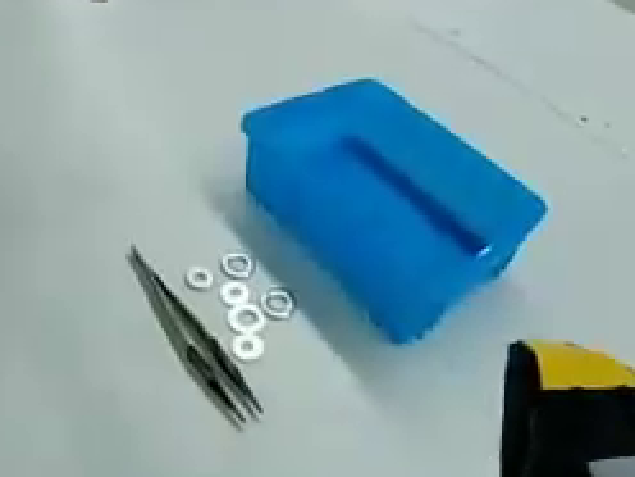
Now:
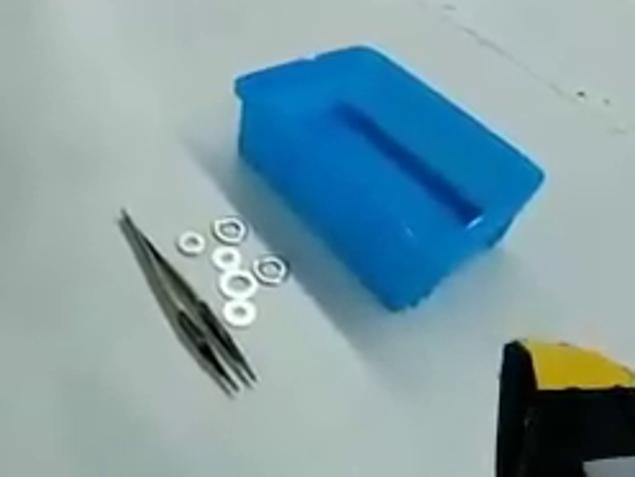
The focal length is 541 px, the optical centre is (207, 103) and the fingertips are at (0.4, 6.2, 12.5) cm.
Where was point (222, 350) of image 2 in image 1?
[231, 384]
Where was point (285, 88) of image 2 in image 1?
[292, 122]
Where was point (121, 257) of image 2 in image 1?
[131, 293]
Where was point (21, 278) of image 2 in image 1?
[33, 312]
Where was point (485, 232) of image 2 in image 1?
[490, 263]
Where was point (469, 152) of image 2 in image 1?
[473, 184]
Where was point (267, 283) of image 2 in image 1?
[274, 317]
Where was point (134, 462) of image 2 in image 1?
out of view
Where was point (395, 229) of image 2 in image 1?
[401, 262]
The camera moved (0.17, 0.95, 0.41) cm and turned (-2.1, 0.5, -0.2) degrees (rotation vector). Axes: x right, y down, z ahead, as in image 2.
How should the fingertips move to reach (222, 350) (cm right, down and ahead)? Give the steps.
Match in image 1: (231, 384)
Lens distortion: too large to triangulate
Estimated depth ≈ 23.3 cm
Right of the camera ≈ 0.7 cm
Down from the camera ≈ 11.5 cm
Offset = (right, down, depth) - fingertips = (0.7, 11.5, 23.3) - (0.4, 6.2, 12.5) = (0.3, 5.3, 10.8) cm
Between the fingers? no
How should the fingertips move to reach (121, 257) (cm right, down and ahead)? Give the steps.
Match in image 1: (131, 293)
Lens distortion: too large to triangulate
Estimated depth ≈ 27.5 cm
Right of the camera ≈ -4.5 cm
Down from the camera ≈ 8.1 cm
Offset = (right, down, depth) - fingertips = (-4.5, 8.1, 27.5) - (0.4, 6.2, 12.5) = (-4.9, 1.9, 15.0) cm
Between the fingers? no
